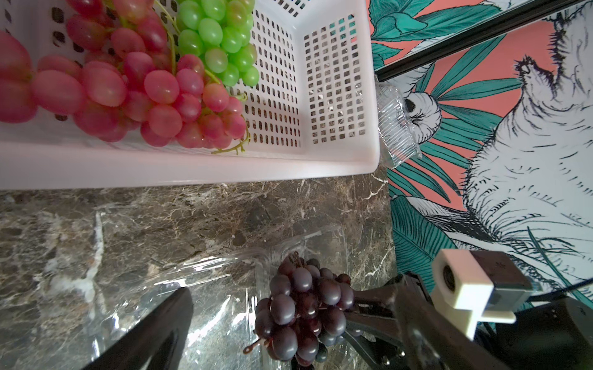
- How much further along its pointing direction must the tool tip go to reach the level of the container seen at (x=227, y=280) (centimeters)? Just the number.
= 8.9
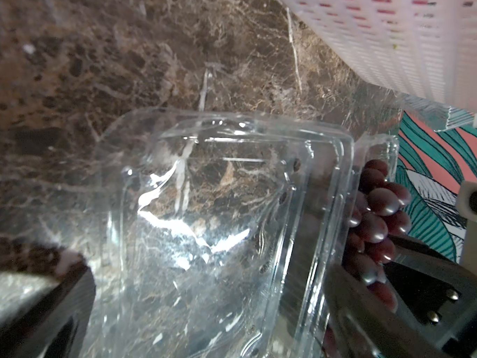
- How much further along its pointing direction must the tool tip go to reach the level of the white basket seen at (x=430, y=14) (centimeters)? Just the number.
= 4.1
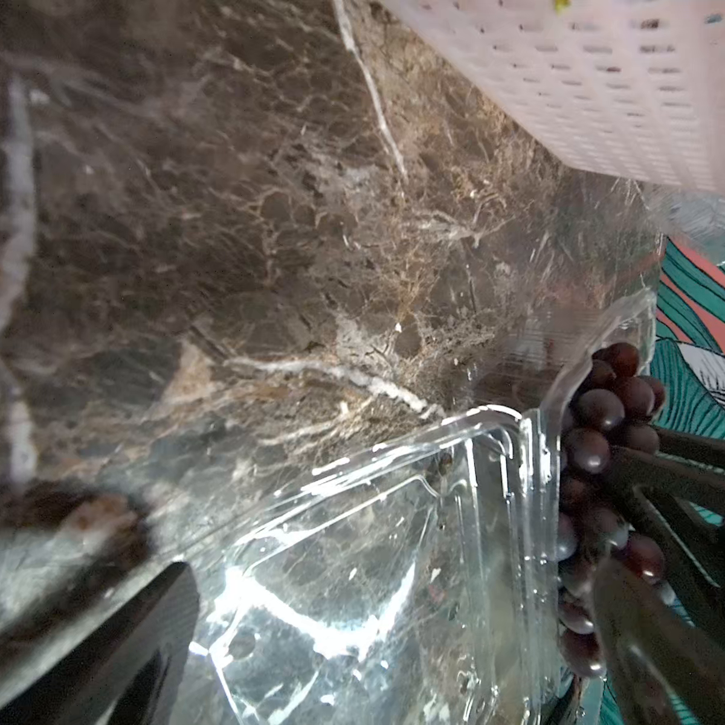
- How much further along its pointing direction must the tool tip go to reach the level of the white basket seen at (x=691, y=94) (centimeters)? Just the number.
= 5.6
